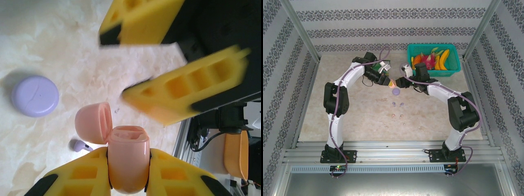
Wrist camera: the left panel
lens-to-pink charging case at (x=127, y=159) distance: 6.9 centimetres
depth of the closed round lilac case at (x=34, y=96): 17.7 centimetres
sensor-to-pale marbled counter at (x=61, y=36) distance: 22.7 centimetres
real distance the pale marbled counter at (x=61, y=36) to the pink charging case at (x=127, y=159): 21.7 centimetres
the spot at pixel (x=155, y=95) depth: 8.3 centimetres
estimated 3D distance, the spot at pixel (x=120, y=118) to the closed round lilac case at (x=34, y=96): 15.2 centimetres
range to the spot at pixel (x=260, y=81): 7.5 centimetres
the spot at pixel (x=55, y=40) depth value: 22.0 centimetres
